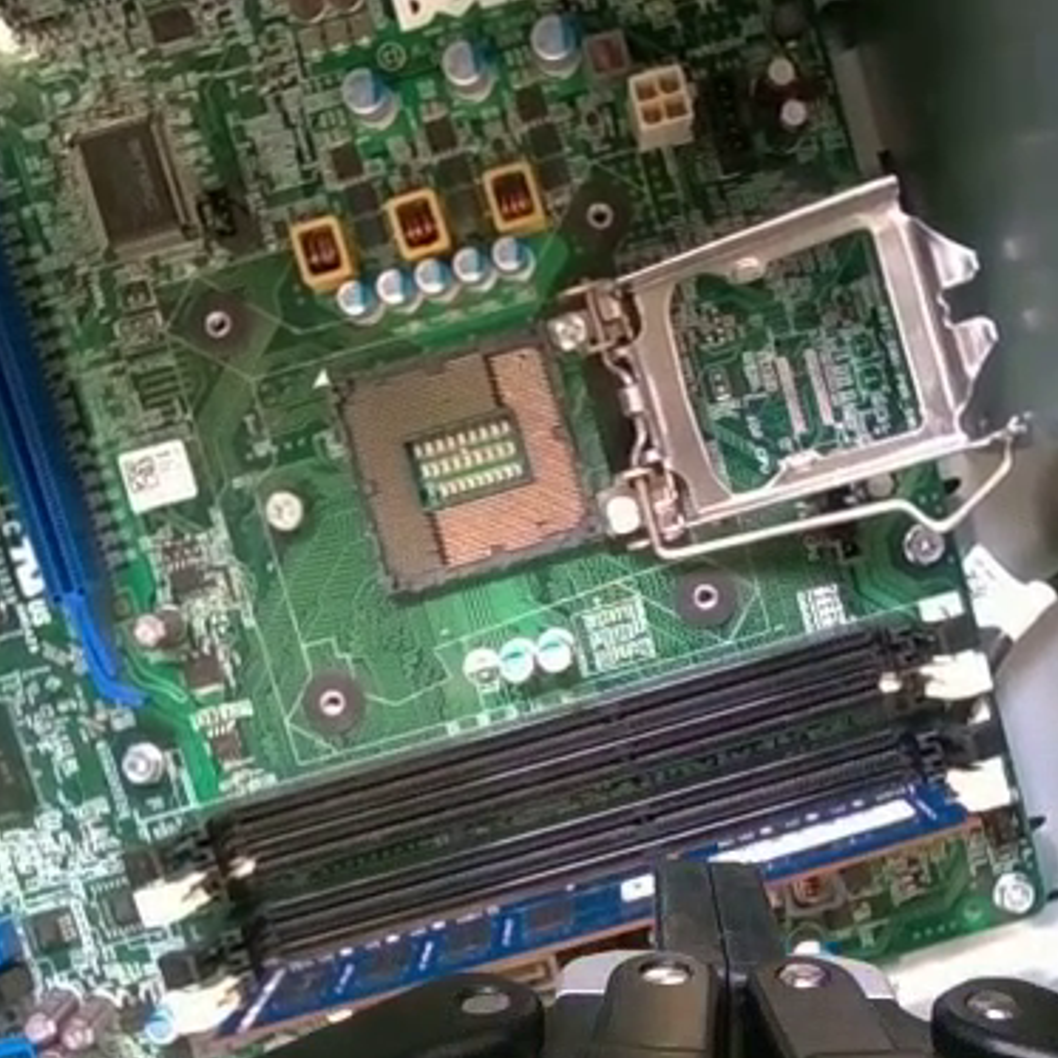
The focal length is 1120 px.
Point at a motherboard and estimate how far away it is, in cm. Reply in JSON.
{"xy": [290, 582], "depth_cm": 21.5}
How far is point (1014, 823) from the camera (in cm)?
21.9
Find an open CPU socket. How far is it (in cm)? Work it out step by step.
Pixel: (460, 455)
Endpoints: (361, 493), (568, 433)
Span in pixels = √((568 - 361)² + (493 - 433)²) = 216 px
Physical span ≈ 4.0 cm
Distance = focal length × physical span / span in pixels = 1120 × 4.0 / 216 = 20.7 cm
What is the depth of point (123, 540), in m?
0.21
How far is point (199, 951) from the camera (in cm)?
20.3
